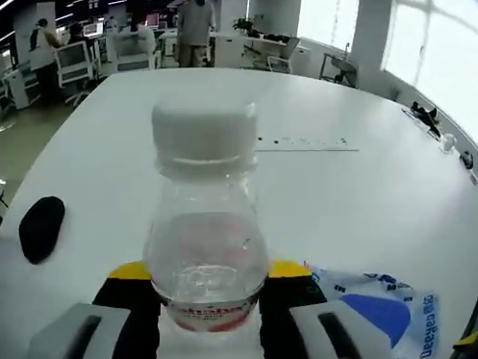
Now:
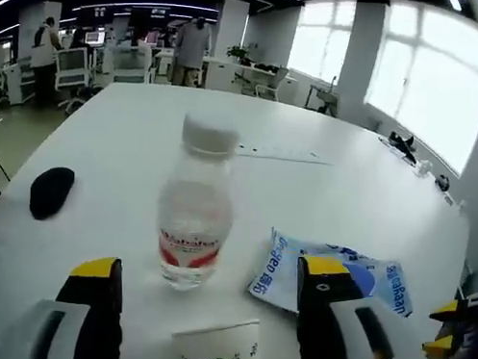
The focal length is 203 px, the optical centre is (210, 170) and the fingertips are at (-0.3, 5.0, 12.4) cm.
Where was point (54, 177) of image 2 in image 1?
[41, 214]
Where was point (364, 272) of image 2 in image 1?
[400, 306]
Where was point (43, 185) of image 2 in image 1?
[31, 225]
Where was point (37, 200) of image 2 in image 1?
[27, 244]
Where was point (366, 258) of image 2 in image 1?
[405, 287]
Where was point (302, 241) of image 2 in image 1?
[337, 272]
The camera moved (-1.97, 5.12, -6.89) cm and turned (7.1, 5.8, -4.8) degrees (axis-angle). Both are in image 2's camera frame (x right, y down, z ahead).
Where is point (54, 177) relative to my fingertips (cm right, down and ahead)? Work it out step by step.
Match in image 1: (41, 214)
Lens distortion: too large to triangulate
Estimated depth: about 24.0 cm
Right of the camera: about -23.5 cm
Down from the camera: about 1.0 cm
From the fingertips = (right, down, depth) - fingertips = (-23.5, 1.0, 24.0) - (-0.3, 5.0, 12.4) = (-23.2, -4.0, 11.6) cm
Is that point where the fingertips would close? no
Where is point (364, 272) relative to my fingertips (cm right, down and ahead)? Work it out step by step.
Match in image 1: (400, 306)
Lens distortion: too large to triangulate
Estimated depth: about 17.9 cm
Right of the camera: about 20.0 cm
Down from the camera: about 13.2 cm
From the fingertips = (right, down, depth) - fingertips = (20.0, 13.2, 17.9) - (-0.3, 5.0, 12.4) = (20.3, 8.2, 5.5) cm
Is that point where the fingertips would close? no
